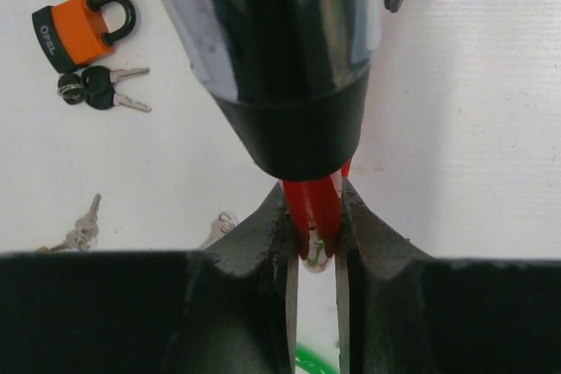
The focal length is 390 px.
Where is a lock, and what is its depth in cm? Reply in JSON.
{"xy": [74, 36], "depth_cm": 27.2}
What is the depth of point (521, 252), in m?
0.26
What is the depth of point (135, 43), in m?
0.28
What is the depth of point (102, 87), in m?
0.29
